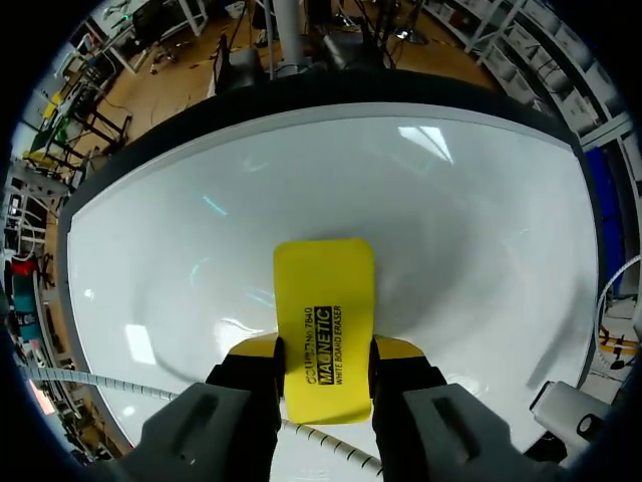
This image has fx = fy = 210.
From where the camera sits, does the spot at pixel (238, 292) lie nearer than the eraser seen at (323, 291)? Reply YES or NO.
NO
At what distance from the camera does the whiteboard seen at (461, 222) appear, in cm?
13.0 cm
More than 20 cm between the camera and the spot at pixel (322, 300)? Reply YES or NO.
NO
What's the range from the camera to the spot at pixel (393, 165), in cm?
13.4 cm
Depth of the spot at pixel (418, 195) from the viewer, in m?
0.132 m
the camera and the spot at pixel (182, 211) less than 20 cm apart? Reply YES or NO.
YES
